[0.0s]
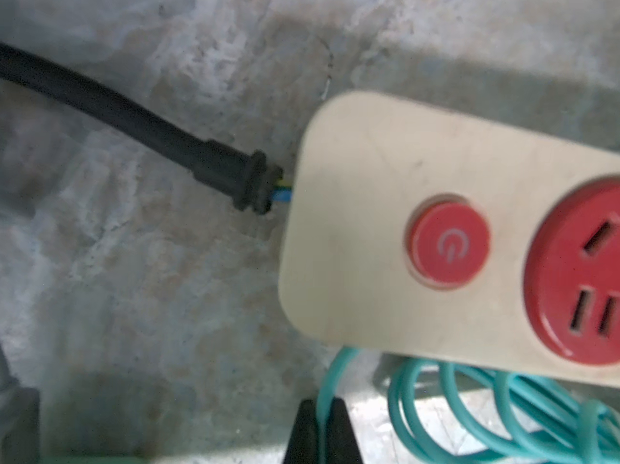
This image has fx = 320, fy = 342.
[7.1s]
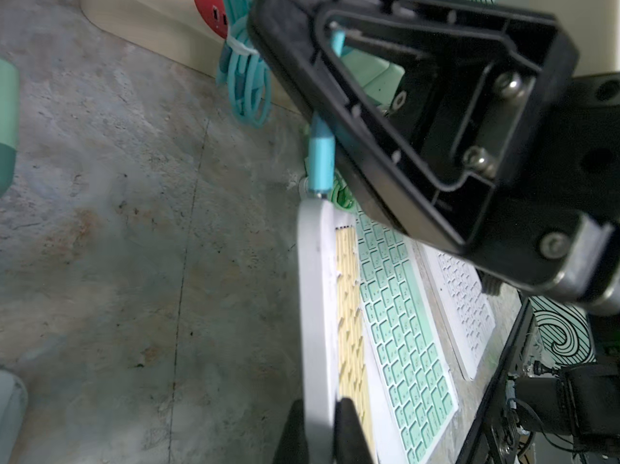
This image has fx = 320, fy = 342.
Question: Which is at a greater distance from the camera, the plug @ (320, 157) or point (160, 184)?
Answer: point (160, 184)

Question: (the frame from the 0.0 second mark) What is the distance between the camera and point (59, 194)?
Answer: about 8.8 centimetres

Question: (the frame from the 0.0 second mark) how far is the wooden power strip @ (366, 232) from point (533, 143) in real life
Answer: about 3.7 centimetres

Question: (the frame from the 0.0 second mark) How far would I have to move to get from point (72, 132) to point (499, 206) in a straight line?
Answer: about 10.4 centimetres

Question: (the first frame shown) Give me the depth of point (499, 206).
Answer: about 6.5 centimetres

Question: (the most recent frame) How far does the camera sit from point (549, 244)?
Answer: about 7.8 centimetres

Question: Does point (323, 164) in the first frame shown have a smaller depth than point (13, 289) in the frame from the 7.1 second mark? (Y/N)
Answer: Y

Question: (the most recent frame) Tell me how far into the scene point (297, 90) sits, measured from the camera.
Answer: about 8.7 centimetres

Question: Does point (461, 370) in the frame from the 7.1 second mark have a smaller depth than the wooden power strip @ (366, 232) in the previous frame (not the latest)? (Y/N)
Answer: N

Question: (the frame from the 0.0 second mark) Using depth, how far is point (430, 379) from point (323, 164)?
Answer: about 7.7 centimetres

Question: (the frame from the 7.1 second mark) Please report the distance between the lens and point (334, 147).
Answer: about 9.0 centimetres

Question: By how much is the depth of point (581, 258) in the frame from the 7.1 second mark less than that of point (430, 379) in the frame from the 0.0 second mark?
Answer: 2.7 centimetres

